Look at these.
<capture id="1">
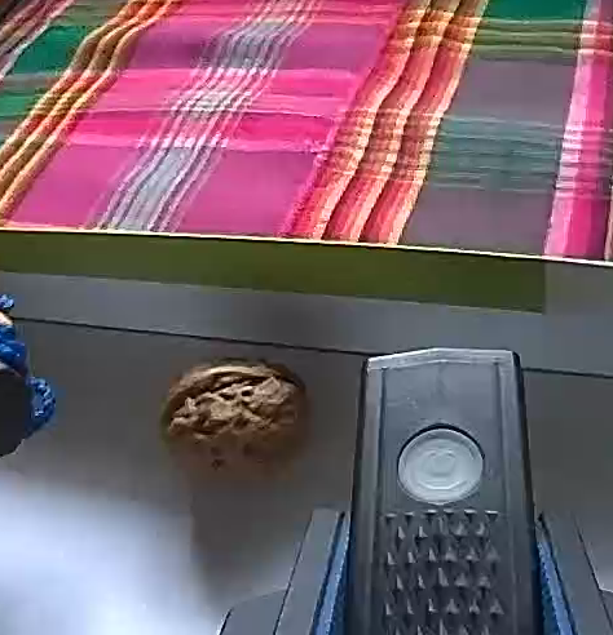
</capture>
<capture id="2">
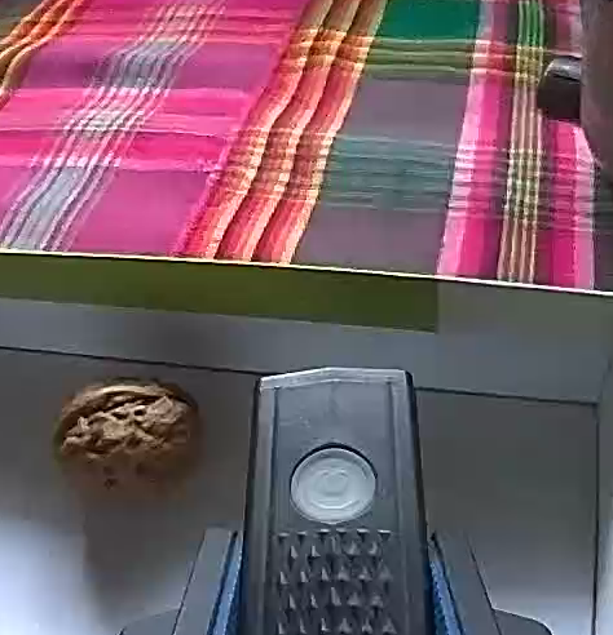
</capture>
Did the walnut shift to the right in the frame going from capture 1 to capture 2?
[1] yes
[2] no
[2]

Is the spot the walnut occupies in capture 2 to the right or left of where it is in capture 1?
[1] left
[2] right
[1]

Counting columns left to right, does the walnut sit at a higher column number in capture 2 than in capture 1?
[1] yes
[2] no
[2]

